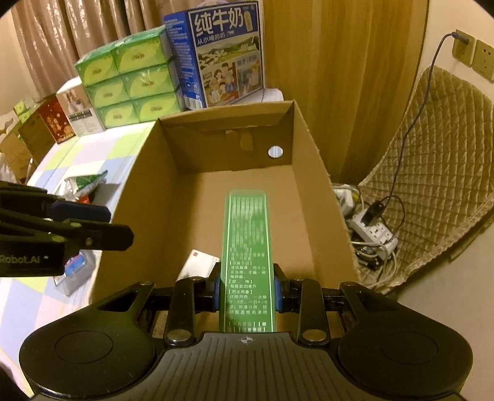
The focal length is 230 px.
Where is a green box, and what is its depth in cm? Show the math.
Pixel: (247, 247)
Endpoints: (221, 261), (272, 261)
Apparent size = 272 - 221 = 51 px
Real size ~ 2.6 cm
Depth = focal length * real size / apparent size = 230 * 2.6 / 51 = 11.7 cm
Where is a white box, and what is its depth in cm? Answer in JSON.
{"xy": [198, 265], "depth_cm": 28.1}
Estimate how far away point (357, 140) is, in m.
0.760
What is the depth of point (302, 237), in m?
0.326
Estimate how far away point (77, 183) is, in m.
0.366
